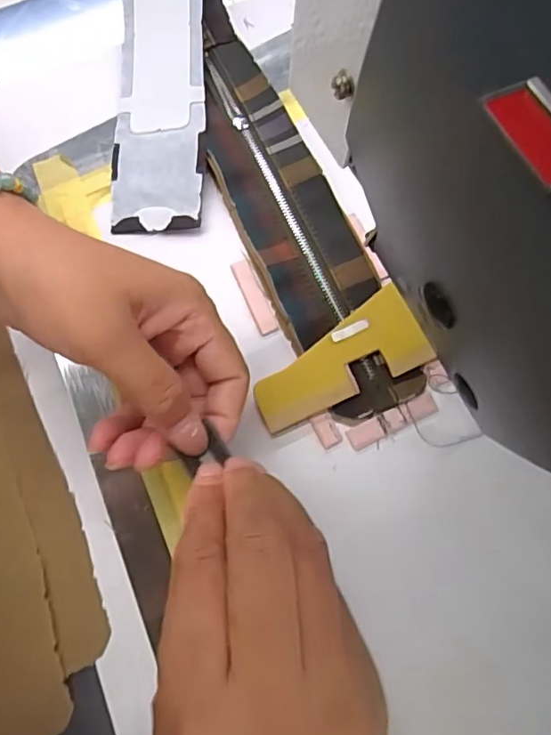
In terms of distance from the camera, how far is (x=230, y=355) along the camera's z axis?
0.236 meters

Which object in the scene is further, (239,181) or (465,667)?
(239,181)

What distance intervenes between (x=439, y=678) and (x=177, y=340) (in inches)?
7.02

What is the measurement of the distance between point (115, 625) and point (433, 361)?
19.2cm

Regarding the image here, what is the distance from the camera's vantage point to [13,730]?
0.799ft

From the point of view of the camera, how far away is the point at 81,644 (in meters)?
0.252

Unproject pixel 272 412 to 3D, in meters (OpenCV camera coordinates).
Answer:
(-0.002, 0.020, 0.272)

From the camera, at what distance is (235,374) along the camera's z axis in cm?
23.6

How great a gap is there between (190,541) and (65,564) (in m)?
0.101

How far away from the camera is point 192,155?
0.294 meters

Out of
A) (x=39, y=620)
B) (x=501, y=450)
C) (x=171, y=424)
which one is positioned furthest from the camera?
(x=501, y=450)

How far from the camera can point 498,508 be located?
27.0 centimetres

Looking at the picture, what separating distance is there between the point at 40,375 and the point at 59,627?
114 millimetres

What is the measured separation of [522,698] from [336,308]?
0.589 feet

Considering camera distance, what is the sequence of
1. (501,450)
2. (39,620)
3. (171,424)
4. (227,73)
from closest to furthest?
(171,424)
(39,620)
(501,450)
(227,73)

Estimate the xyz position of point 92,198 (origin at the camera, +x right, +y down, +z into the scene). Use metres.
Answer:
(-0.111, -0.102, 0.300)

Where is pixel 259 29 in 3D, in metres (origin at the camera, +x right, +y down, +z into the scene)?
(-0.010, -0.232, 0.329)

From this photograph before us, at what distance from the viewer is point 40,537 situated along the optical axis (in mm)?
256

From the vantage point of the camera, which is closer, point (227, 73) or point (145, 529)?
point (145, 529)

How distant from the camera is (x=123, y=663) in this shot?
0.830 feet

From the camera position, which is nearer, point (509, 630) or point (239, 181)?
point (509, 630)

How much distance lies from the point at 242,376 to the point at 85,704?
0.501 feet

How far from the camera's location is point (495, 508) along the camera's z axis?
0.887ft
